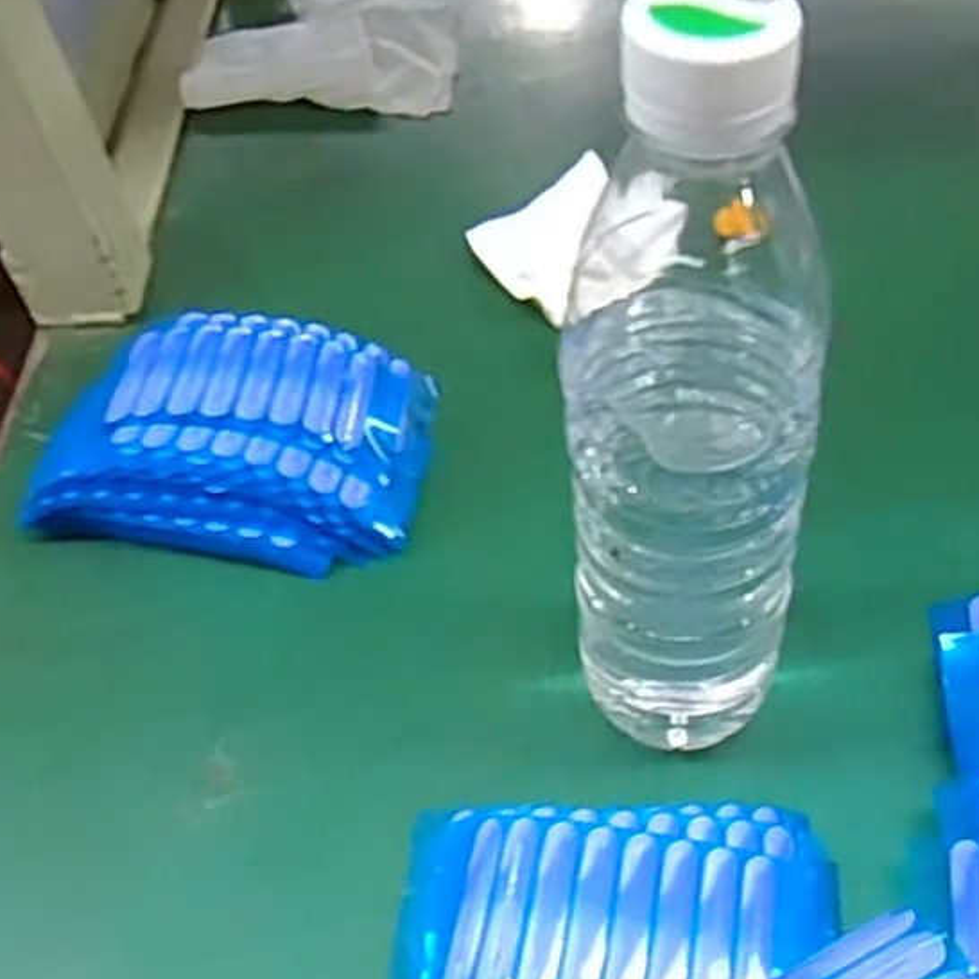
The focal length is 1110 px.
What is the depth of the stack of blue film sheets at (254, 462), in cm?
41.9
